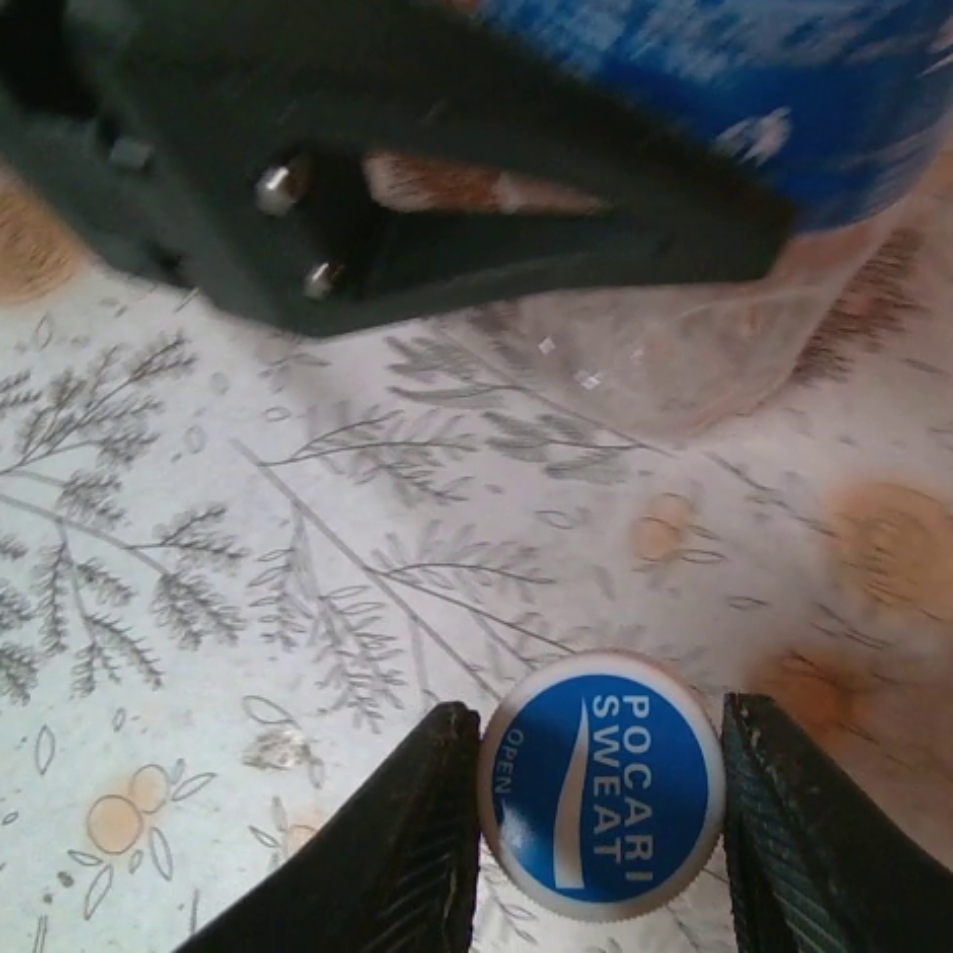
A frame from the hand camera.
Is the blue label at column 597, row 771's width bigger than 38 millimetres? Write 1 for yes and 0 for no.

0

